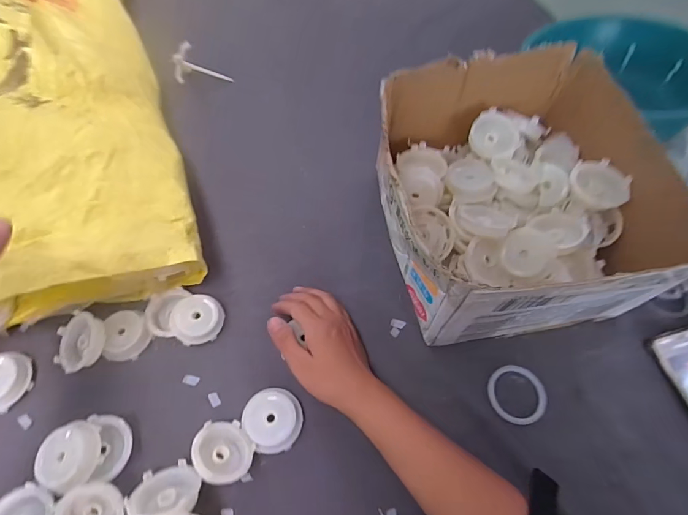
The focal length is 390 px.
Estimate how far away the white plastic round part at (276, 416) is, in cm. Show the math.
Edges: (273, 387), (273, 454)
Physical size: about 6.6 cm
Size in the image = 454 - 387 = 67 px
Depth = focal length * physical size / size in the image = 390 * 6.6 / 67 = 38.4 cm
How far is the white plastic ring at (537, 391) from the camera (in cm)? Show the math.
Edges: (487, 395), (547, 395)
Physical size: about 6.3 cm
Size in the image = 547 - 487 = 60 px
Depth = focal length * physical size / size in the image = 390 * 6.3 / 60 = 41.0 cm
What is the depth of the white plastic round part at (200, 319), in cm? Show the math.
Edges: (168, 318), (224, 318)
Physical size: about 6.0 cm
Size in the image = 224 - 168 = 56 px
Depth = focal length * physical size / size in the image = 390 * 6.0 / 56 = 41.8 cm
